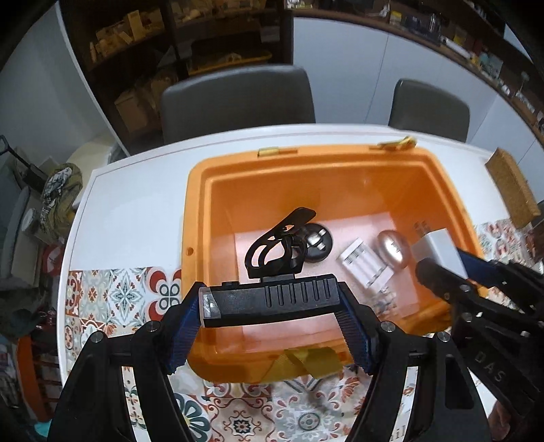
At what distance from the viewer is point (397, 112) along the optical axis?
15.74 inches

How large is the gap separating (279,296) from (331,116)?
3.130 feet

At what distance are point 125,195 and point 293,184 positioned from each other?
1.216 feet

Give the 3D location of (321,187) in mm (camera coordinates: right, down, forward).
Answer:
(59, -51, 231)

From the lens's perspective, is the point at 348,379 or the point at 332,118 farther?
the point at 332,118

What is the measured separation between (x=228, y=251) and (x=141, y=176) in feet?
1.030

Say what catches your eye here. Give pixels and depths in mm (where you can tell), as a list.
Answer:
- long shelf (415, 37)
- patterned tile-print mat (119, 292): 280 mm
- white table (136, 190): 374 mm

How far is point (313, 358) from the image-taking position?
0.345 feet

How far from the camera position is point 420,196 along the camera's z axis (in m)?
0.224

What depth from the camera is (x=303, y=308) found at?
0.095 metres

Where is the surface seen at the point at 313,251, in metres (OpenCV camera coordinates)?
(0.056, 0.026, 0.262)

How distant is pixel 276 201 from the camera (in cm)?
24.6

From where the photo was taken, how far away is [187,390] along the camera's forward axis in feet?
0.704

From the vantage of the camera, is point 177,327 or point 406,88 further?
point 406,88

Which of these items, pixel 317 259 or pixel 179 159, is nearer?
pixel 317 259

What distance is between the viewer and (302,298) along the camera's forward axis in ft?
0.319

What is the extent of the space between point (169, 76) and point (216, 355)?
1.047m

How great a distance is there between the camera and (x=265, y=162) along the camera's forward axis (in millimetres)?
195
